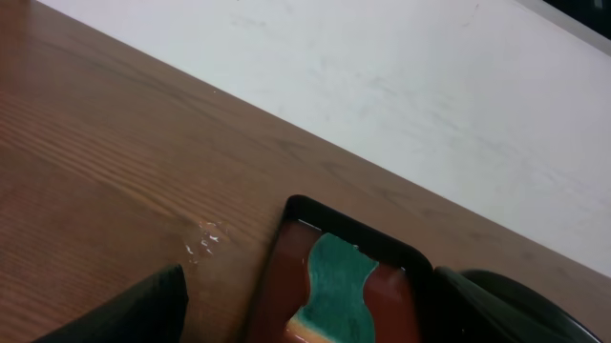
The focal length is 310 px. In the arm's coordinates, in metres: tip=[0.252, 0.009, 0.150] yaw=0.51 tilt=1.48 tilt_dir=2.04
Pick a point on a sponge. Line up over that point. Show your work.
Sponge: at (333, 285)
Going straight down, the gripper lands: below the image
Offset right in the image ≈ 0.099 m
Offset up in the image ≈ 0.137 m
Image right, in the arm's axes = (cos(yaw), sin(yaw)) = (cos(0.51), sin(0.51)) = (0.873, 0.488)
Image up, in the arm's axes = (-sin(yaw), cos(yaw)) = (-0.488, 0.873)
Move = offset right × image right + offset up × image up = 0.099 × (0.873, 0.488) + 0.137 × (-0.488, 0.873) = (0.020, 0.168) m
New position = tip + move = (0.252, 0.009) + (0.020, 0.168) = (0.272, 0.177) m
Length of the move = √(0.020² + 0.168²) = 0.169 m
Lined up already (within 0.02 m)? 0.169 ≥ 0.02, so no
